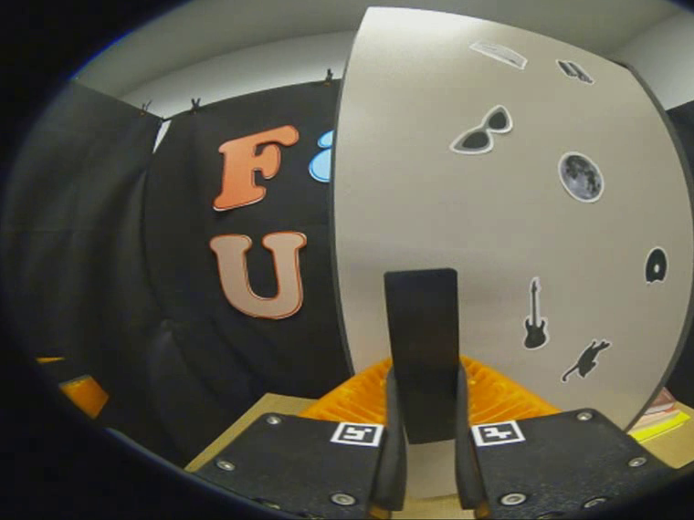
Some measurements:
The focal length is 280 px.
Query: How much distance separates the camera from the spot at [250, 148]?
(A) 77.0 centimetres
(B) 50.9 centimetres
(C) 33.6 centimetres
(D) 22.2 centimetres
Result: A
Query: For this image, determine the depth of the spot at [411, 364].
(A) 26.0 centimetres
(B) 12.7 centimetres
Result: B
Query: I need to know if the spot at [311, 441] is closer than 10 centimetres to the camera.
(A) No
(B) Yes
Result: B
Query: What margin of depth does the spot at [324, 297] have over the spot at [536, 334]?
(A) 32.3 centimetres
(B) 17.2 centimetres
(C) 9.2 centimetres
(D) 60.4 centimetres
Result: D
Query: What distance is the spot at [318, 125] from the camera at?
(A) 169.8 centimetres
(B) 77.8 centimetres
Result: B
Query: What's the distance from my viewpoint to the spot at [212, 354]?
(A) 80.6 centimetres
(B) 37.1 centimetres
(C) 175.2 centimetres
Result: A
